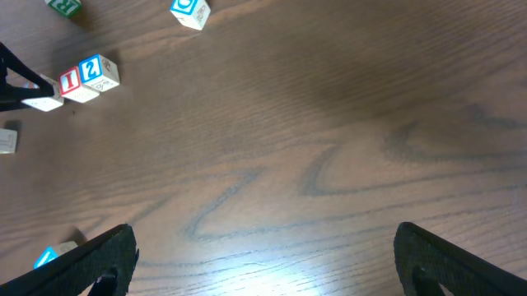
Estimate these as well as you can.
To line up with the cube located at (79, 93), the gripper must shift left.
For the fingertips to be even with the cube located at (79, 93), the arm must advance 25 centimetres.
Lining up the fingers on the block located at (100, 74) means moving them 19 centimetres to the left and 2 centimetres up.
